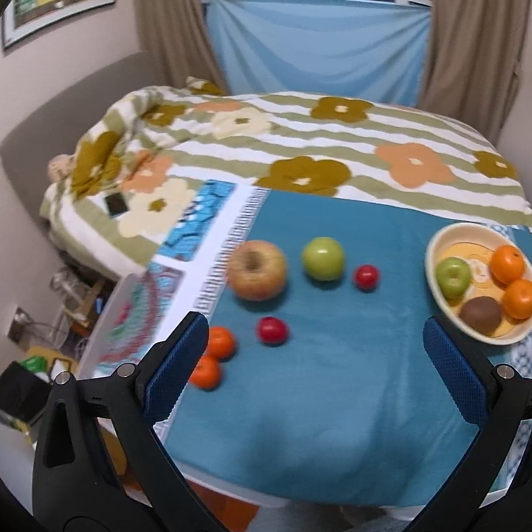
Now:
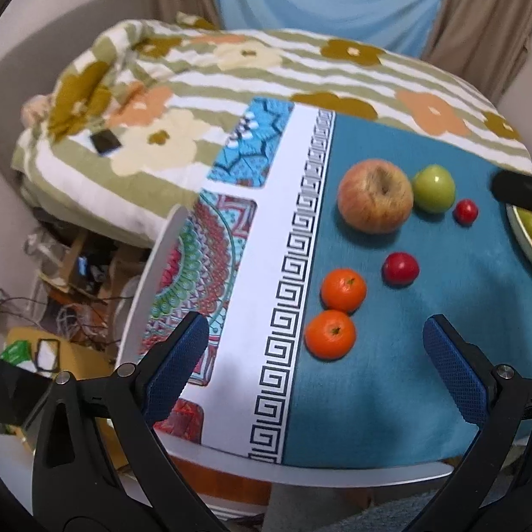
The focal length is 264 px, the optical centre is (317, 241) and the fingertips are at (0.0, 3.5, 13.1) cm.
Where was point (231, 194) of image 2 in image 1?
[169, 266]
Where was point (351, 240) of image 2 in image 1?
[242, 305]
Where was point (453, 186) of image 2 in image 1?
[341, 255]
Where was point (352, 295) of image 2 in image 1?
[221, 347]
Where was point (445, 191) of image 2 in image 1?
[329, 261]
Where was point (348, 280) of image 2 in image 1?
[219, 335]
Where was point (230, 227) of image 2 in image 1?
[162, 289]
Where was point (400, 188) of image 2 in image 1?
[266, 265]
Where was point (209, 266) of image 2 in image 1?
[145, 315]
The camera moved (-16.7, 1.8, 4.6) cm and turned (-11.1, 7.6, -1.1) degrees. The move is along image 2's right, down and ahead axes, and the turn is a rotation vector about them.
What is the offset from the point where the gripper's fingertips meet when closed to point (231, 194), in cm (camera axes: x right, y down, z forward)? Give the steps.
Match in image 1: (169, 266)
Lens distortion: too large to triangulate
Estimated depth: about 26.0 cm
Right of the camera: about -8.8 cm
Down from the camera: about -4.8 cm
Offset = (right, down, depth) - fingertips = (-8.8, -4.8, 26.0) - (0.0, 3.5, 13.1) = (-8.8, -8.3, 12.9) cm
Would closing now pinch that exact spot? no
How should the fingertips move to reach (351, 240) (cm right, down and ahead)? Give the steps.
Match in image 1: (242, 305)
Lens distortion: small
With the camera's turn undone = (242, 305) rotated by (11.1, -7.6, 1.1) degrees = (204, 253)
Parallax in x = 204 - 351 = -147 px
Pixels from centre = 204 - 317 = -113 px
Depth = (focal length * move right - pixels from centre * move ahead) / parallax = (264 * (-16.7) - (-113) * 4.6) / (-147) = (-4408.8 - (-519.8)) / (-147) = -3889 / (-147) = 26.5 cm
Right of the camera = (x - centre x) * depth / focal length = (351 - 317) * 26.5 / 264 = 3.4 cm
Down from the camera = (y - centre y) * depth / focal length = (240 - 241) * 26.5 / 264 = -0.1 cm
Offset = (right, down, depth) - fingertips = (3.4, -0.1, 26.5) - (0.0, 3.5, 13.1) = (3.4, -3.6, 13.4) cm
Would closing now pinch that exact spot? no
